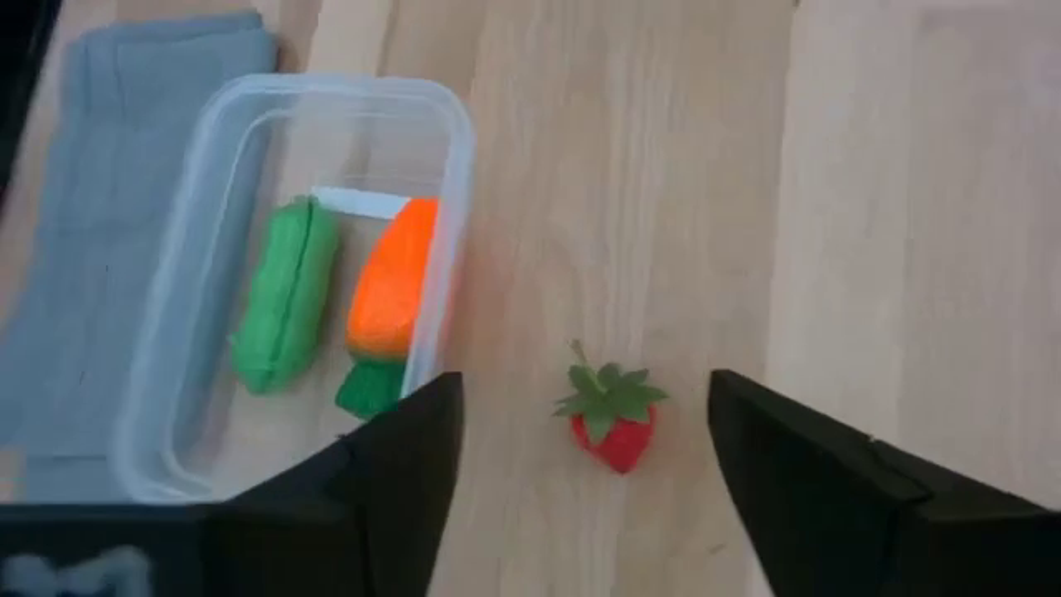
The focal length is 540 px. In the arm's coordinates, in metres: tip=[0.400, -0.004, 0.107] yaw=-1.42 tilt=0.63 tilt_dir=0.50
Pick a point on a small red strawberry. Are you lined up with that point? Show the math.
Small red strawberry: at (609, 408)
Spot straight below the gripper: (621, 406)
Error right in the image ≈ -0.004 m
Error up in the image ≈ -0.001 m
Image right, in the arm's axes = (cos(yaw), sin(yaw)) = (cos(-1.42), sin(-1.42)) = (0.150, -0.989)
Image up, in the arm's axes = (-sin(yaw), cos(yaw)) = (0.989, 0.150)
Move = error right × image right + error up × image up = -0.004 × (0.150, -0.989) + (-0.001) × (0.989, 0.150) = (-0.002, 0.004) m
New position = tip + move = (0.400, -0.004) + (-0.002, 0.004) = (0.398, 0.000) m
Length of the move = √((-0.002)² + 0.004²) = 0.004 m
Lined up (within 0.02 m)? 0.004 < 0.02, so yes
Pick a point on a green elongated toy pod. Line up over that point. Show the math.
Green elongated toy pod: at (274, 340)
Spot straight below the gripper: (621, 406)
Error right in the image ≈ -0.142 m
Error up in the image ≈ 0.027 m
Image right, in the arm's axes = (cos(yaw), sin(yaw)) = (cos(-1.42), sin(-1.42)) = (0.150, -0.989)
Image up, in the arm's axes = (-sin(yaw), cos(yaw)) = (0.989, 0.150)
Move = error right × image right + error up × image up = -0.142 × (0.150, -0.989) + 0.027 × (0.989, 0.150) = (0.005, 0.144) m
New position = tip + move = (0.400, -0.004) + (0.005, 0.144) = (0.405, 0.140) m
Length of the move = √(0.005² + 0.144²) = 0.144 m
Lined up before moving (within 0.02 m)? 0.144 ≥ 0.02, so no
